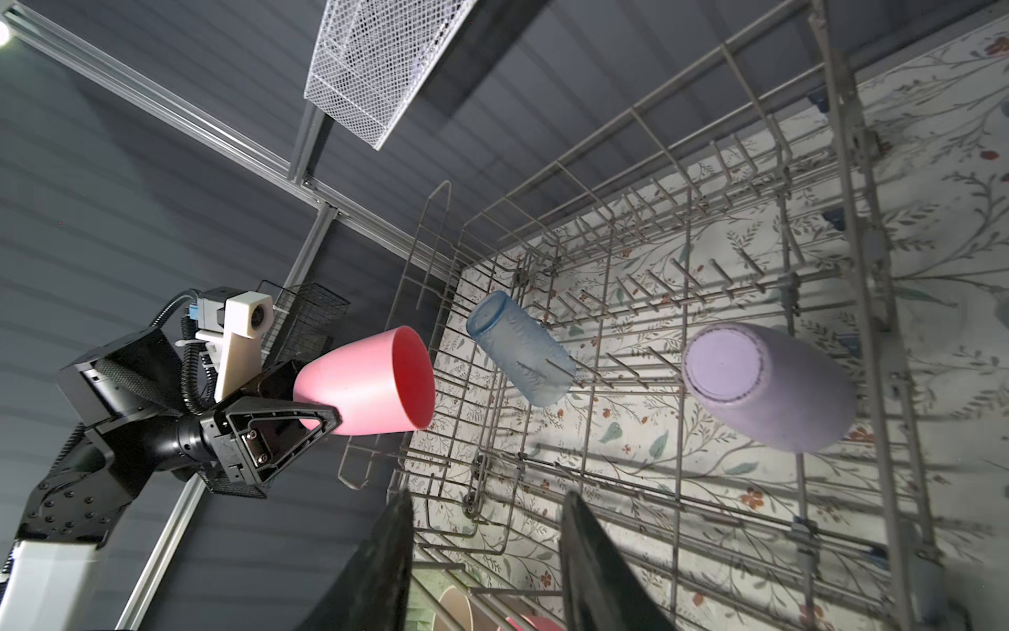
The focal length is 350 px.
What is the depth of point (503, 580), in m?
0.469
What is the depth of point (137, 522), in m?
0.621
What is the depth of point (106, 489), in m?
0.293
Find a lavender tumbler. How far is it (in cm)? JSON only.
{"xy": [758, 377], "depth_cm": 19.9}
